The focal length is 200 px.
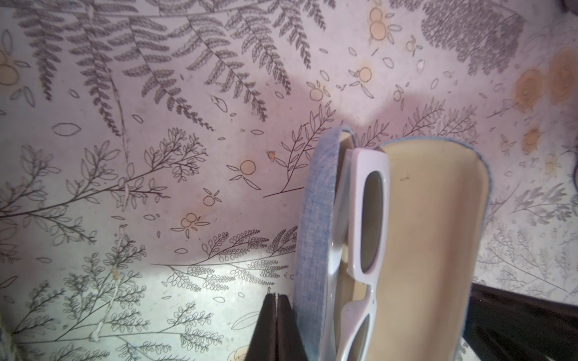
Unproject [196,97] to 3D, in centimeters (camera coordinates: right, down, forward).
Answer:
(-4.4, -4.3, 10.3)

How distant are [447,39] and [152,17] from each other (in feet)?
0.568

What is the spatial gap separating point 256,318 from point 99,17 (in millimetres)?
168

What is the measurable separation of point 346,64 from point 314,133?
0.042m

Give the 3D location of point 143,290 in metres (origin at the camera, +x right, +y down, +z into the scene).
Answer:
(-0.077, 0.053, 0.112)

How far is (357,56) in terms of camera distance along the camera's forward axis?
11.9cm

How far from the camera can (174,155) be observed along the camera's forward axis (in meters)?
0.104

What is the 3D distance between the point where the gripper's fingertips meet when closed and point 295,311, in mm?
19

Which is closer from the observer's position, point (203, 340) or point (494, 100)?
point (203, 340)

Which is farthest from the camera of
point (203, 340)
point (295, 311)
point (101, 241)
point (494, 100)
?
point (494, 100)

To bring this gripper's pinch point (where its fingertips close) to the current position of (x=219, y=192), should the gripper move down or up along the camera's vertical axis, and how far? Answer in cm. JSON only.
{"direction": "up", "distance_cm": 4.8}

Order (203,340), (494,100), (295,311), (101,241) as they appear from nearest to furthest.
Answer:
(295,311) → (101,241) → (203,340) → (494,100)

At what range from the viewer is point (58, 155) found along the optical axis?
3.66 inches

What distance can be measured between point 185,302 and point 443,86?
210 mm

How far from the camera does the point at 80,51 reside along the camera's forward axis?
8.9 centimetres

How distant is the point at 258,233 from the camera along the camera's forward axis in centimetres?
12.3

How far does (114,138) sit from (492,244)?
0.932 feet

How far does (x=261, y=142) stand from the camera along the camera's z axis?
0.114m

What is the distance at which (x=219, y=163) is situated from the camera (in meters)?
0.111

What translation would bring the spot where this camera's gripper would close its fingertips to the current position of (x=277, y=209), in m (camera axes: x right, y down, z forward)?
(-0.003, -0.037, 0.028)

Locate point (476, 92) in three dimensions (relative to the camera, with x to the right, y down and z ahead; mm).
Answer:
(139, -63, 145)

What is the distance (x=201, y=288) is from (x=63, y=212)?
0.076 m

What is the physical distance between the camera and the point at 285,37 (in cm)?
10.8

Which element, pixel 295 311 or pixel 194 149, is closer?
pixel 295 311

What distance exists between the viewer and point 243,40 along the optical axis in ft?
0.340

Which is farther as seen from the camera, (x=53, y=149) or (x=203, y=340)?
(x=203, y=340)

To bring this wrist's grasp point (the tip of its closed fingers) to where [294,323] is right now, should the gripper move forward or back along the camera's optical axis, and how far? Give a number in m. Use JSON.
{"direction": "back", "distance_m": 0.023}
